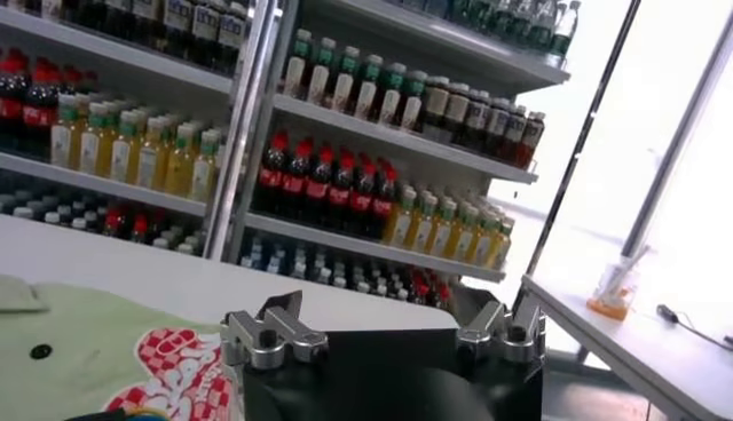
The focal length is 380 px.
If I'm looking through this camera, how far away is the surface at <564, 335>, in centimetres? ~221.2 cm.
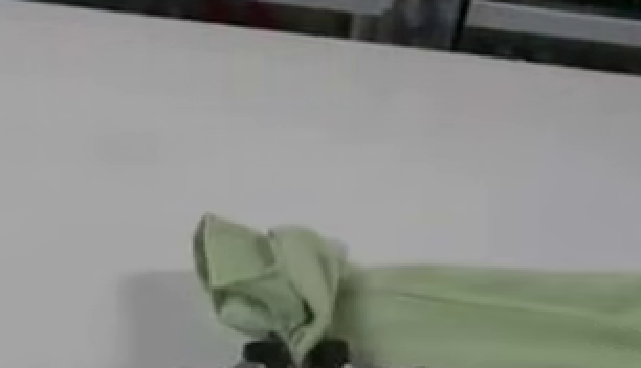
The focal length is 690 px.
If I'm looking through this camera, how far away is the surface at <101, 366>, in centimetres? ~22.7 cm.
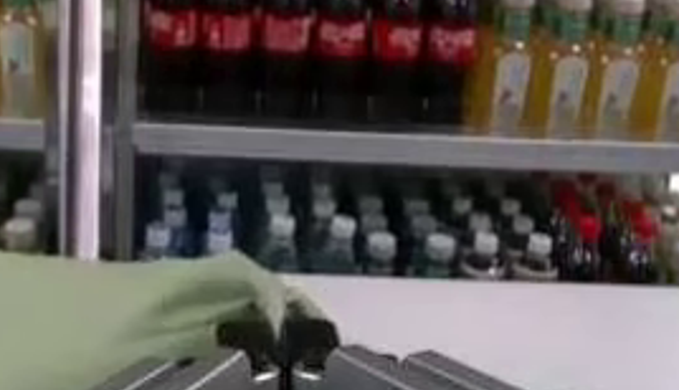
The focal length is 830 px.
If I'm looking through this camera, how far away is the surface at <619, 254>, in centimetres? ~119.0 cm.
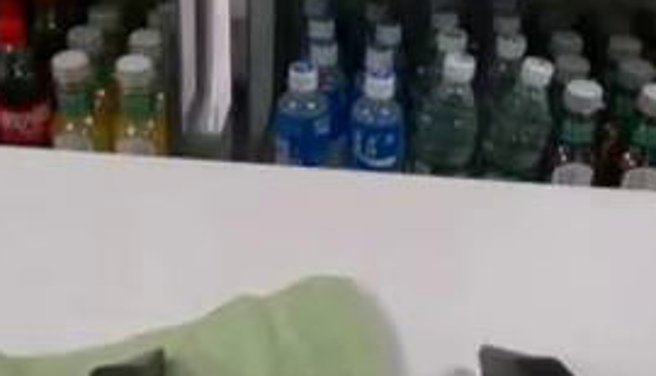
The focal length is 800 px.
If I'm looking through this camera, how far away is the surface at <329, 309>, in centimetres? ~23.4 cm.
